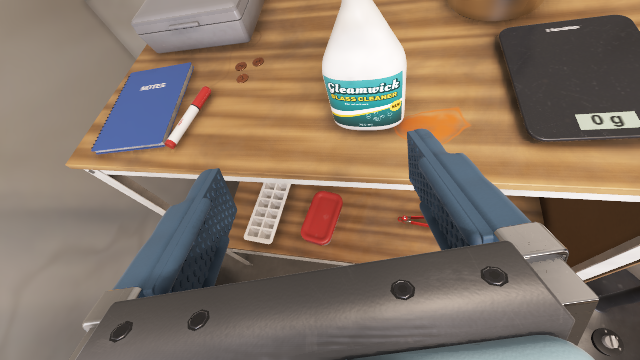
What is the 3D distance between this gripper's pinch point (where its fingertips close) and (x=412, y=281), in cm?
9.9

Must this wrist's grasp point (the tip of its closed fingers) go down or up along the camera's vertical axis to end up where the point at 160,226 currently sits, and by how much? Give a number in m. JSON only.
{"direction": "down", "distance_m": 0.022}

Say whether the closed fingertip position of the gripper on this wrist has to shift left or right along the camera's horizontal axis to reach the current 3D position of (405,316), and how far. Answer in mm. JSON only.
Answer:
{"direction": "right", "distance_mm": 18}

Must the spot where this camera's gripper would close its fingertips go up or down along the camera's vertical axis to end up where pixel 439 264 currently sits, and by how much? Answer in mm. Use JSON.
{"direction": "down", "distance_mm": 21}

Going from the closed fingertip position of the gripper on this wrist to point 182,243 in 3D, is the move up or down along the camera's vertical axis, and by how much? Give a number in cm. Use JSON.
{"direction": "down", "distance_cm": 2.6}

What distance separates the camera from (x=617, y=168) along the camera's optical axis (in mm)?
337

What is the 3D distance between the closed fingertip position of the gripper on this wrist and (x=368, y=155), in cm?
27.6

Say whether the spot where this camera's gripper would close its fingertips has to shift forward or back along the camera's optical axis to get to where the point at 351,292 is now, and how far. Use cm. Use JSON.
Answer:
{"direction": "back", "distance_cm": 9.3}

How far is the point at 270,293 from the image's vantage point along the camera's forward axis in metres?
0.064

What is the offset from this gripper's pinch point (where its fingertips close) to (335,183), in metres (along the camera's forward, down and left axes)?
(0.300, 0.009, -0.026)

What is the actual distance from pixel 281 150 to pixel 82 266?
82.9cm

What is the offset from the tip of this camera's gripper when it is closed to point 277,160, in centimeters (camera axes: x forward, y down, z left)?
(29.5, -2.6, 6.3)

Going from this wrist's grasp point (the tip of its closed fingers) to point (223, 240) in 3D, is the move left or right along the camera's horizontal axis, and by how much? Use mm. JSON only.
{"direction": "left", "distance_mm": 43}

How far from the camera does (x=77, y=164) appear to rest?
1.785ft

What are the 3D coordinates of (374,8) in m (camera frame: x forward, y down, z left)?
(0.303, -0.177, -0.056)

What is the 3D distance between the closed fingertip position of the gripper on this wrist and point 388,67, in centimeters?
23.9

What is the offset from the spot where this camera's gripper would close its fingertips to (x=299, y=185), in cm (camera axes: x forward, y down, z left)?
(90.8, 2.3, 7.2)

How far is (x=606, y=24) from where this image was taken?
0.421m

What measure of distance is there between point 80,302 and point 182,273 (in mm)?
1070

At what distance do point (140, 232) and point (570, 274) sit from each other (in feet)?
4.057
